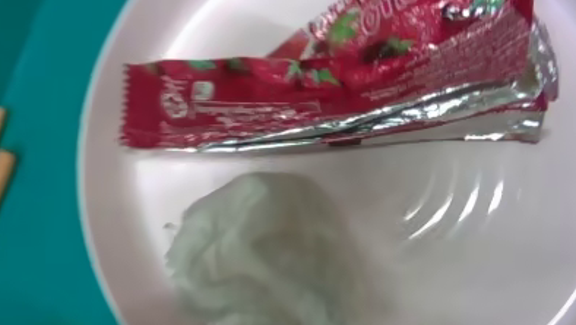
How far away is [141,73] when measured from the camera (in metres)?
0.139

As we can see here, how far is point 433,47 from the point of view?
14.5 cm

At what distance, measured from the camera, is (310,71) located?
0.496 feet

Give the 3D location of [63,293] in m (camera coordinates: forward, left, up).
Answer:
(0.177, 0.087, -0.050)

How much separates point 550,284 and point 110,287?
0.137m

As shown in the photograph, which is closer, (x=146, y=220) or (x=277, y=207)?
(x=277, y=207)

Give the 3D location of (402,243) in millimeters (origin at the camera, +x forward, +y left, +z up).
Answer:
(153, -37, -26)

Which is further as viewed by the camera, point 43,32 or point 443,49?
point 43,32

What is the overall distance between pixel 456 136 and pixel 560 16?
0.045 meters

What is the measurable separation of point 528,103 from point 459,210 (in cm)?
3.7

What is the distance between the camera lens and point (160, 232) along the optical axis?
0.162 meters

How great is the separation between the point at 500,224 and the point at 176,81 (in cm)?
10.7

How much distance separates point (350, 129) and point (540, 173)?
0.195 ft

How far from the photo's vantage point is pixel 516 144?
0.489 feet

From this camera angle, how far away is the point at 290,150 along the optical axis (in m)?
0.162

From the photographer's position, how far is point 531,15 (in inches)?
5.45

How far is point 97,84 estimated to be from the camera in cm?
16.1

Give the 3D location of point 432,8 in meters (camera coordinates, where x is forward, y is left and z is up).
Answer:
(0.147, -0.043, 0.046)

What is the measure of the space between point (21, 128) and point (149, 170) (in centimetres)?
6.5

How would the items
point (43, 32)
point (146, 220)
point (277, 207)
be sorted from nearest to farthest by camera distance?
point (277, 207) < point (146, 220) < point (43, 32)

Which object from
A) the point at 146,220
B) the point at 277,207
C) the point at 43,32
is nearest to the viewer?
the point at 277,207

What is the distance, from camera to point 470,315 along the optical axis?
0.474 ft

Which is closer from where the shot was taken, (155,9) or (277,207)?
(277,207)
